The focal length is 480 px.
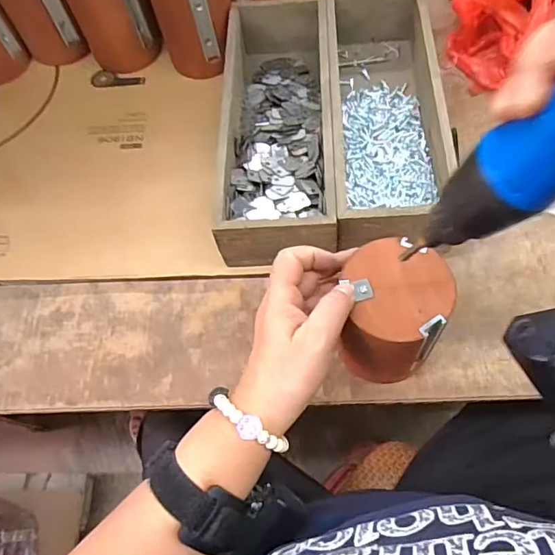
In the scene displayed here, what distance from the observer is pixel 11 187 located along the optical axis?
506 millimetres

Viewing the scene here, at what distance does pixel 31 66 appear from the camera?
0.590 metres

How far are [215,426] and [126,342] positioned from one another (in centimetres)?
17.0

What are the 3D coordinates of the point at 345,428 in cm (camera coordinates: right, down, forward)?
(15.0, 33.1, 103.4)

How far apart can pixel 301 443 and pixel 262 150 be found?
0.711 meters

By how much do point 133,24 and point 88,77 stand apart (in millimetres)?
85

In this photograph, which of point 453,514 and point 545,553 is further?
point 453,514

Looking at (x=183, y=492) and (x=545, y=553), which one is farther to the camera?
(x=183, y=492)

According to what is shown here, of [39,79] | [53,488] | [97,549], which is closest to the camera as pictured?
[97,549]

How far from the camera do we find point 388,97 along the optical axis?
50.8 cm

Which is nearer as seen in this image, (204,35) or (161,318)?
(161,318)

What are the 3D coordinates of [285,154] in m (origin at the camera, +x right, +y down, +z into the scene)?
(0.008, -0.114, 0.457)

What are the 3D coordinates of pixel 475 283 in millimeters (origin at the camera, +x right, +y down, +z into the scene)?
(179, 6, 429)

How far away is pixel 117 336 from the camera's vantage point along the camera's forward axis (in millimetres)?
437

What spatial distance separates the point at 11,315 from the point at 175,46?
327 mm

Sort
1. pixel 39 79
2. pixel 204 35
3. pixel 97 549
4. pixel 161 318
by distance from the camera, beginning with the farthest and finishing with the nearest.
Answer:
pixel 39 79
pixel 204 35
pixel 161 318
pixel 97 549

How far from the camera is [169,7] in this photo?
499 mm

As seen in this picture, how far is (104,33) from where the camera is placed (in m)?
0.541

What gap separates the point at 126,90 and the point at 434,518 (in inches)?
20.85

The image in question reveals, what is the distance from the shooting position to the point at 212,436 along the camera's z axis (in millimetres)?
293

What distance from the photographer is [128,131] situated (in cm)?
53.7

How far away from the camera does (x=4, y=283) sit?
469mm

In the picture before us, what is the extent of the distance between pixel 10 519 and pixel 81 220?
0.636m
